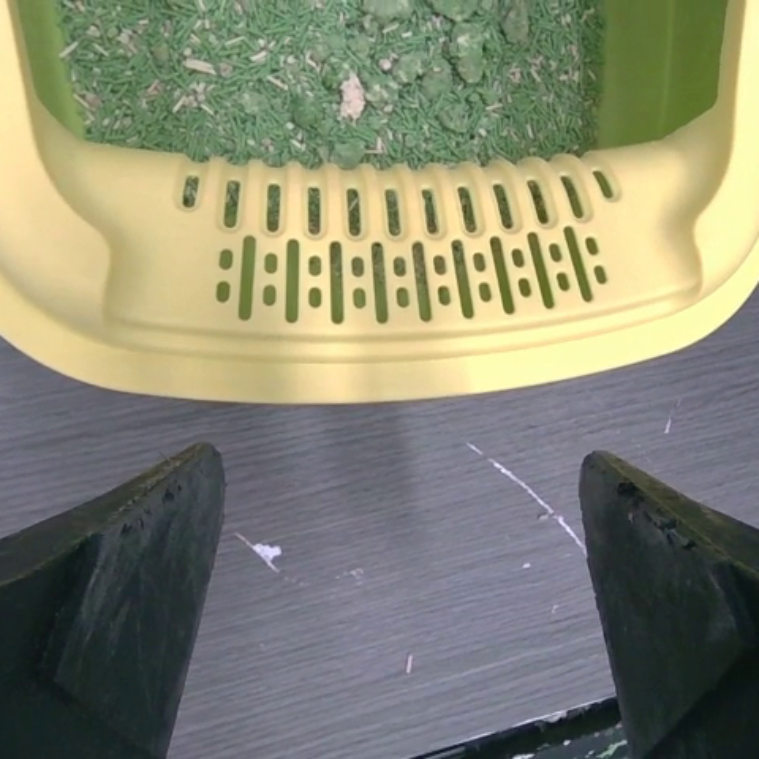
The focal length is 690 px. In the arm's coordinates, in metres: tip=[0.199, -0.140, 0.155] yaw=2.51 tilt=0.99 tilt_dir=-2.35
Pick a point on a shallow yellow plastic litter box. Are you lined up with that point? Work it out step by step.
Shallow yellow plastic litter box: at (547, 269)
Spot straight below the gripper: (330, 460)
Offset right in the picture ≈ 0.057 m
Offset up in the picture ≈ 0.061 m
Picture right, in the arm's axes = (cos(yaw), sin(yaw)) = (cos(2.51), sin(2.51)) = (-0.807, 0.590)
Picture up, in the arm's axes = (-sin(yaw), cos(yaw)) = (-0.590, -0.807)
Move = offset right · picture right + offset up · picture up = 0.057 · (-0.807, 0.590) + 0.061 · (-0.590, -0.807) = (-0.082, -0.016) m
Target = tip + move = (0.199, -0.140) + (-0.082, -0.016) = (0.117, -0.156) m
Length of the move = √((-0.082)² + (-0.016)²) = 0.084 m
Lined up (within 0.02 m)? 0.084 ≥ 0.02, so no
